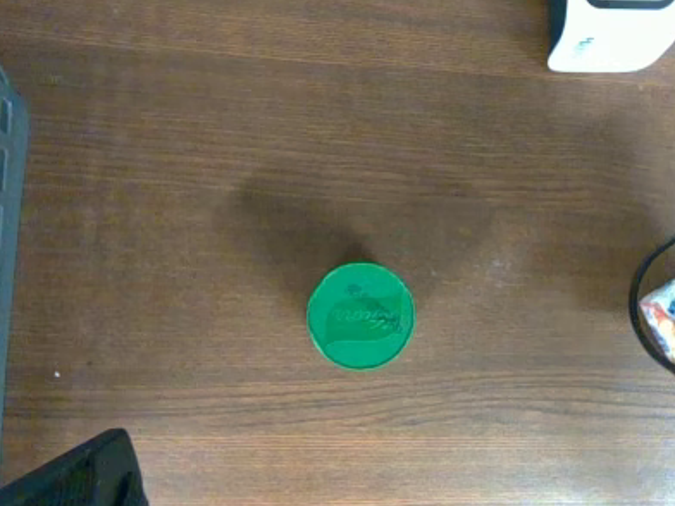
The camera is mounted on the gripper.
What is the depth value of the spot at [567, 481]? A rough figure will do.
16in
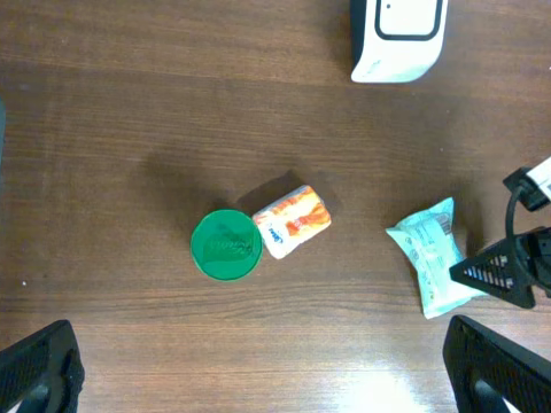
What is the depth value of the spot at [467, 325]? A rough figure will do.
3in
